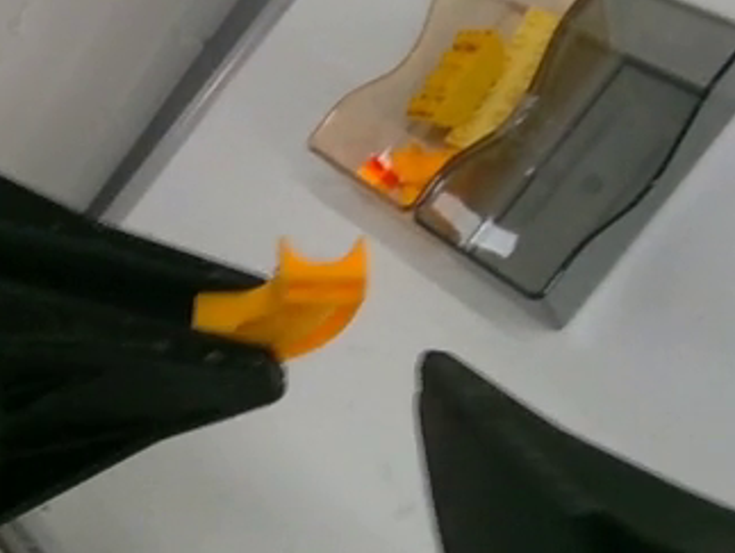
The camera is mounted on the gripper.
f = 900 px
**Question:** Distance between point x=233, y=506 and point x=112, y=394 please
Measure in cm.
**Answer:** Looks like 36.0 cm.

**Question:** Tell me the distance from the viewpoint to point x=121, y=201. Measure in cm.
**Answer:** Looks like 66.4 cm.

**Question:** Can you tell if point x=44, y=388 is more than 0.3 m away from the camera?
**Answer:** no

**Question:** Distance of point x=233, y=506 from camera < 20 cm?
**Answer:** no

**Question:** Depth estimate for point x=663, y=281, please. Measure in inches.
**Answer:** Its depth is about 18.6 in.

